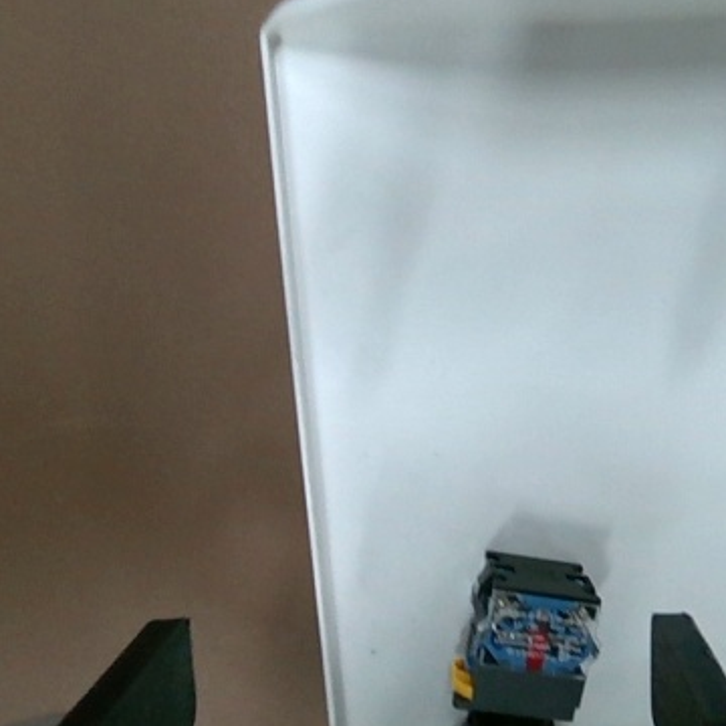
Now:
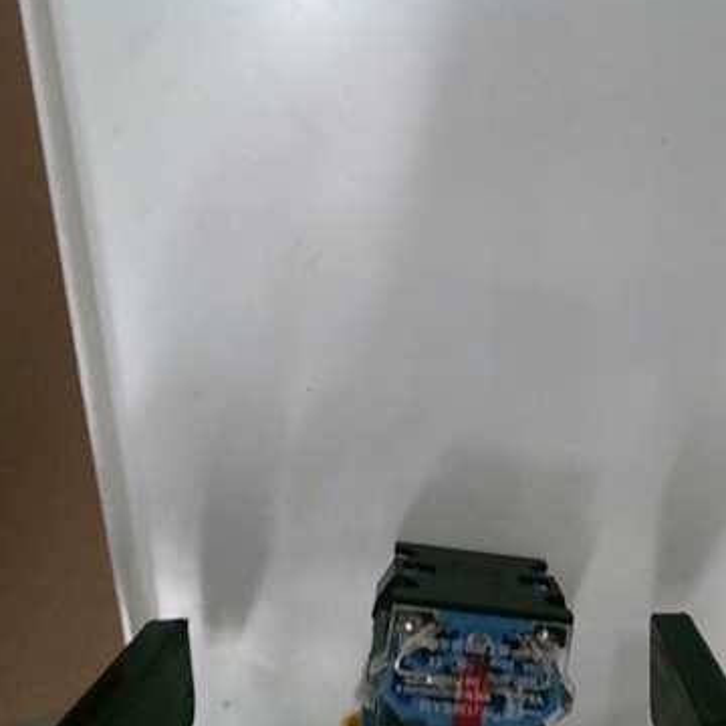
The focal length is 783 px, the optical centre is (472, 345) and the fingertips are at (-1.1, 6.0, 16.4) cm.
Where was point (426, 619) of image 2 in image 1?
[511, 599]
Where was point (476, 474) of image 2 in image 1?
[538, 512]
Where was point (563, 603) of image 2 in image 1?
[594, 592]
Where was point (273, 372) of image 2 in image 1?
[413, 442]
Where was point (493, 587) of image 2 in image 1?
[550, 581]
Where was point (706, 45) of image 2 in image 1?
[694, 242]
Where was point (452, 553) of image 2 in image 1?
[523, 559]
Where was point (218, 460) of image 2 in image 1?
[376, 497]
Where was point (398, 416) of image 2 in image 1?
[490, 472]
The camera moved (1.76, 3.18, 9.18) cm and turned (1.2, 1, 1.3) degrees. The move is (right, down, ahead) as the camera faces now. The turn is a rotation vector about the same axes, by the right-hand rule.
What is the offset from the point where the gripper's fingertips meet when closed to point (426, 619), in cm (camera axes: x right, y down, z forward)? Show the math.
Same point in image 1: (511, 599)
Lens distortion: small
Without the rotation = (511, 599) rotated by (-1.2, -1, -1.3) degrees = (504, 616)
Shift in x = 504 - 426 = 78 px
Pixels from centre = 504 - 472 = 32 px
Depth = (focal length * move right - pixels from centre * move ahead) / shift = (783 * 1.76 - 32 * 9.18) / 78 = (1378.08 - 293.76) / 78 = 1084.32 / 78 = 13.9 cm
Right of the camera = (x - centre x) * depth / focal length = (426 - 472) * 13.9 / 783 = -0.8 cm
Down from the camera = (y - centre y) * depth / focal length = (619 - 345) * 13.9 / 783 = 4.9 cm
From the fingertips = (right, down, depth) - fingertips = (-0.8, 4.9, 13.9) - (-1.1, 6.0, 16.4) = (0.3, -1.1, -2.5) cm
Between the fingers? maybe
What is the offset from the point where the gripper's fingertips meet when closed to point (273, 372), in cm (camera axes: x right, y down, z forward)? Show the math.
Same point in image 1: (413, 442)
Lens distortion: small
Without the rotation = (413, 442) rotated by (-1.2, -1, -1.3) degrees = (401, 460)
Shift in x = 401 - 273 = 128 px
Pixels from centre = 401 - 472 = -71 px
Depth = (focal length * move right - pixels from centre * move ahead) / shift = (783 * 1.76 - (-71) * 9.18) / 128 = (1378.08 - (-651.78)) / 128 = 2029.86 / 128 = 15.9 cm
Right of the camera = (x - centre x) * depth / focal length = (273 - 472) * 15.9 / 783 = -4.0 cm
Down from the camera = (y - centre y) * depth / focal length = (372 - 345) * 15.9 / 783 = 0.5 cm
From the fingertips = (right, down, depth) - fingertips = (-4.0, 0.5, 15.9) - (-1.1, 6.0, 16.4) = (-2.9, -5.5, -0.5) cm
Between the fingers? no
